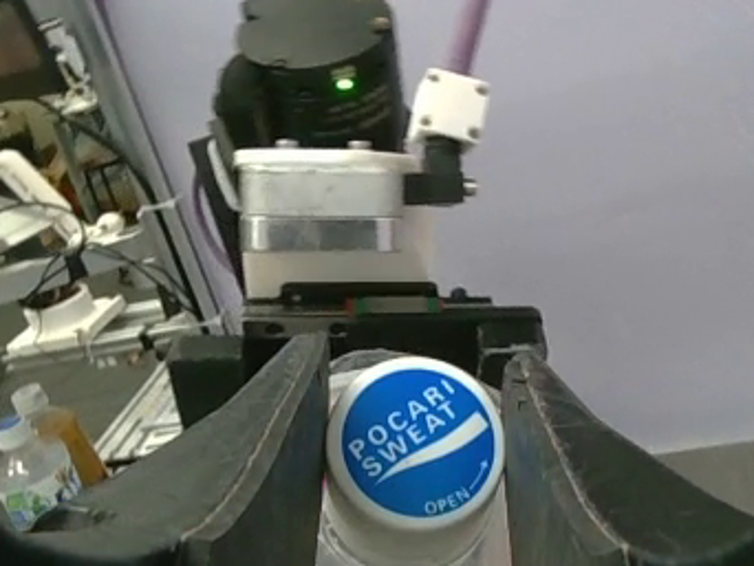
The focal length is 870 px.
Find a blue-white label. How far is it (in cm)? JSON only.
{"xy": [419, 437], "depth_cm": 14.1}
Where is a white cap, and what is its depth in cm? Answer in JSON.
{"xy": [14, 432], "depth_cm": 77.6}
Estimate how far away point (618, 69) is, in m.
0.756
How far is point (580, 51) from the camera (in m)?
0.755
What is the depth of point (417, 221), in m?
0.241
